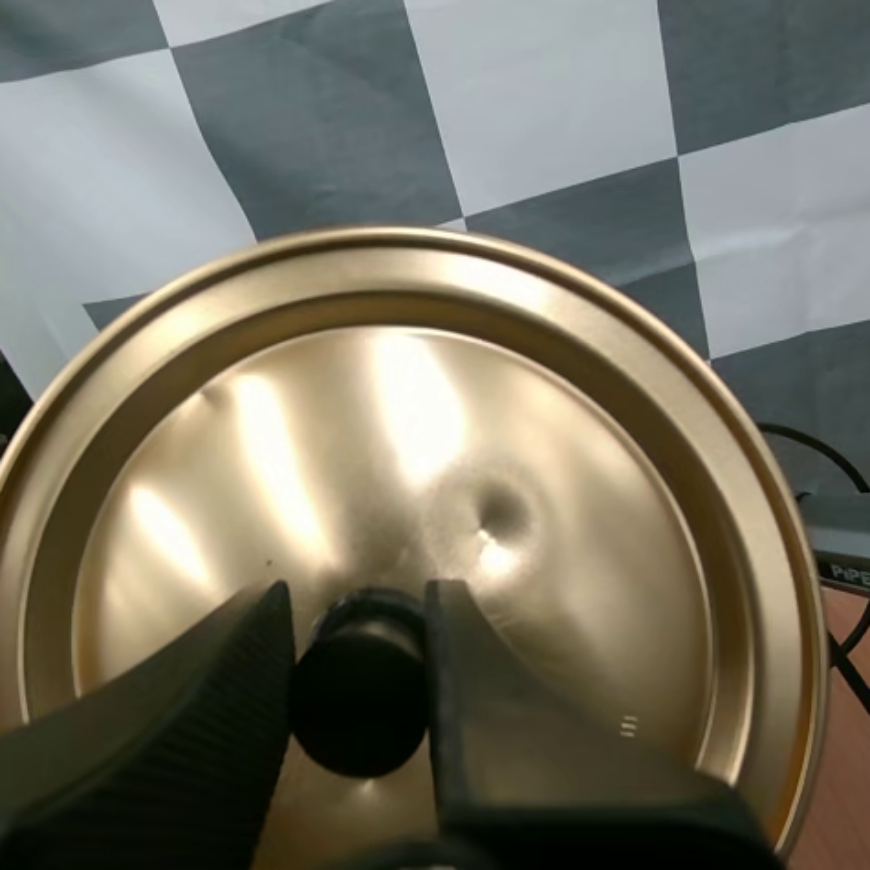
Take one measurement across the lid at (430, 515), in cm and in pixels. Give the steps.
True size ≈ 16.8 cm
Endpoints: (5, 459), (809, 566)
Size in the image = √((809 - 5)² + (566 - 459)²) = 811 px
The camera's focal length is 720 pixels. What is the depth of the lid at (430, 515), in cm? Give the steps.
Depth = focal length × true size / size in the image = 720 × 16.8 / 811 = 14.9 cm
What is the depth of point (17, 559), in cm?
15.0
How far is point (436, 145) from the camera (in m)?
0.500
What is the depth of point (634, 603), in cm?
15.1
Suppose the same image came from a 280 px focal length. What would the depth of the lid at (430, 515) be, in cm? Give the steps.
Depth = focal length × true size / size in the image = 280 × 16.8 / 811 = 5.8 cm
